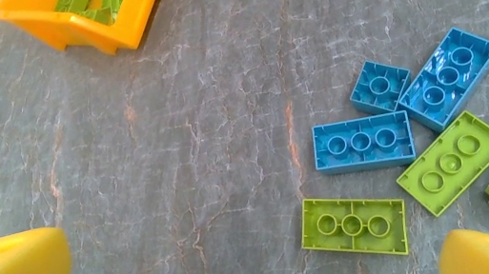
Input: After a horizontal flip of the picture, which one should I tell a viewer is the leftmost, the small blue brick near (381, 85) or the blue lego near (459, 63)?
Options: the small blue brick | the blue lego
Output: the blue lego
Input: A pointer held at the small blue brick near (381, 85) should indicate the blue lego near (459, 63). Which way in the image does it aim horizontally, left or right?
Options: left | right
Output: right
